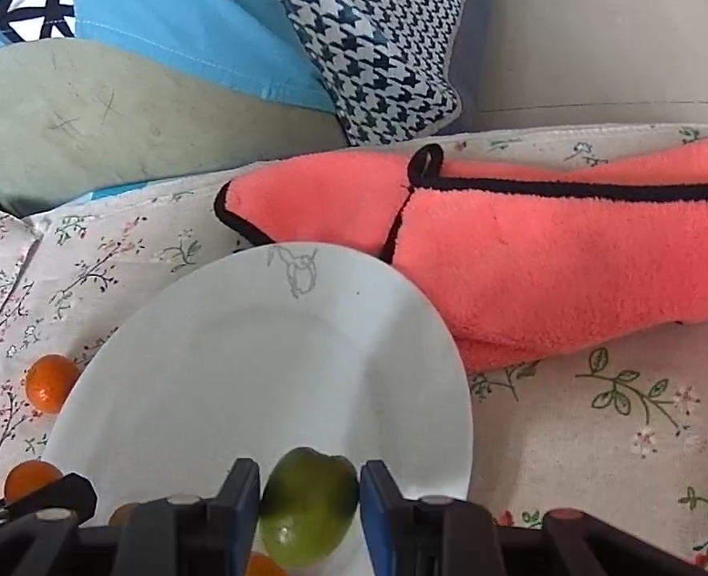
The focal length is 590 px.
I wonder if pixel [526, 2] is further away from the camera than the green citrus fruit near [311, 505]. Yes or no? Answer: Yes.
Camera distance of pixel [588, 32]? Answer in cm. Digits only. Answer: 86.4
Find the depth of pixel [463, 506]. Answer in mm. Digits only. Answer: 94
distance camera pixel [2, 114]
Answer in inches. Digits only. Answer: 14.7
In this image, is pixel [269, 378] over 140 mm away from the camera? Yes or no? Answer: Yes.
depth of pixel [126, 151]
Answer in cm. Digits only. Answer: 38.6
